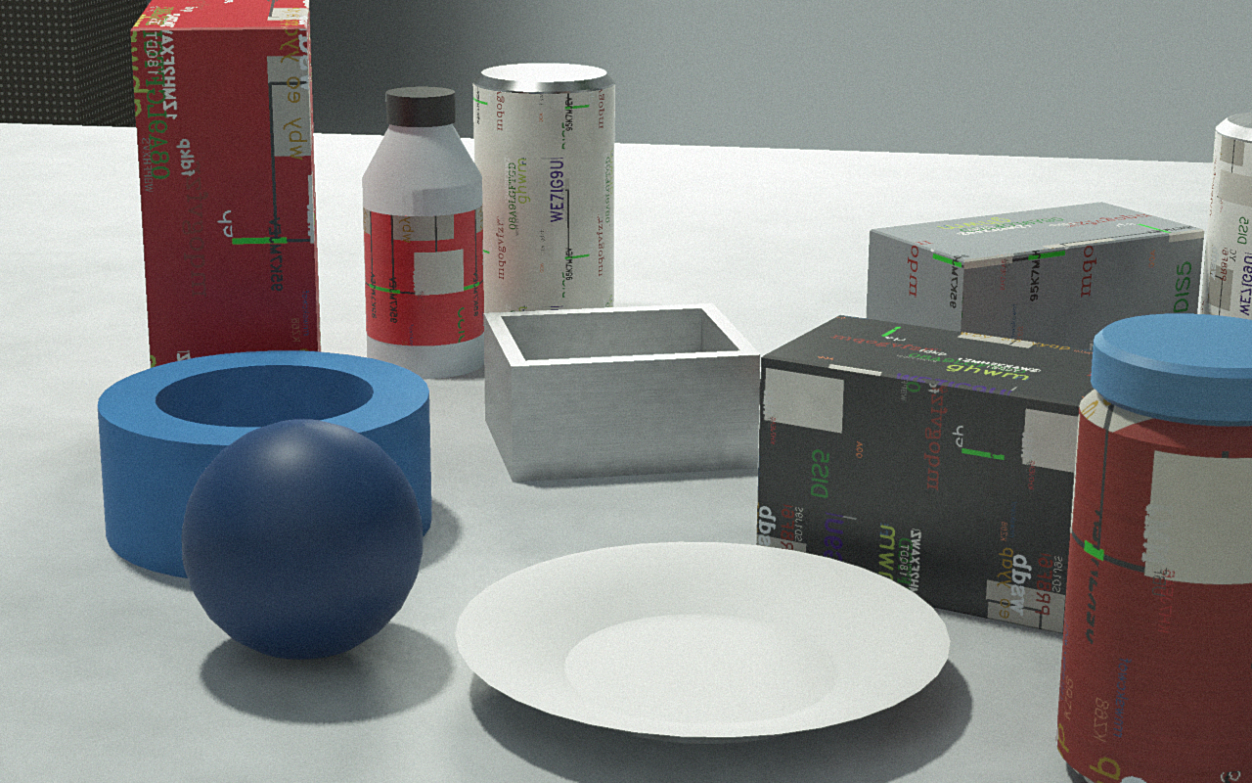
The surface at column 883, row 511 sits 69.9 cm from the camera.
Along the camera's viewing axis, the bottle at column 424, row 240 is 93.0 cm out.
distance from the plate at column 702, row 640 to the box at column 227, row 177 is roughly 27.8 cm
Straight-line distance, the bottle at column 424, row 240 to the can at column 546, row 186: 7.9 cm.
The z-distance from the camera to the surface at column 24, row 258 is 116.4 cm.
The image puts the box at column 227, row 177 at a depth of 81.2 cm.
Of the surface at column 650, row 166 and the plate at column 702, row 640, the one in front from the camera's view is the plate at column 702, row 640.
